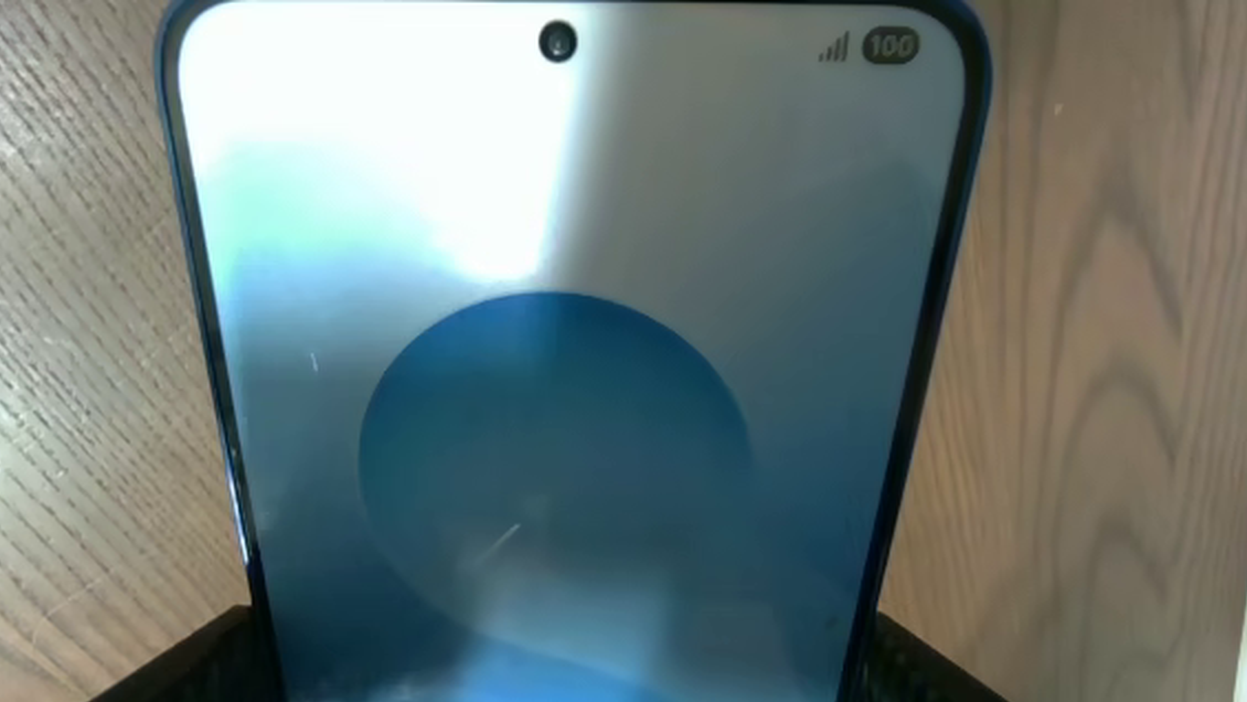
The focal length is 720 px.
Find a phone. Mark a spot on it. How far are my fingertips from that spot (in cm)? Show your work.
Where the fingertips would meet: at (558, 652), depth ≈ 9.5 cm
Phone: at (572, 221), depth ≈ 7.0 cm
Ahead = object depth − fingertip depth = 7.0 − 9.5 = -2.5 cm
Right of the fingertips ≈ 0.2 cm
Down from the fingertips ≈ -5.1 cm
Straight-line distance = √(ahead² + right² + down²) = √((-2.5)² + 0.2² + (-5.1)²) = 5.7 cm
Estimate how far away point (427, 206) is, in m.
0.07
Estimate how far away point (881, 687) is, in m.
0.08
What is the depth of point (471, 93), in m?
0.07
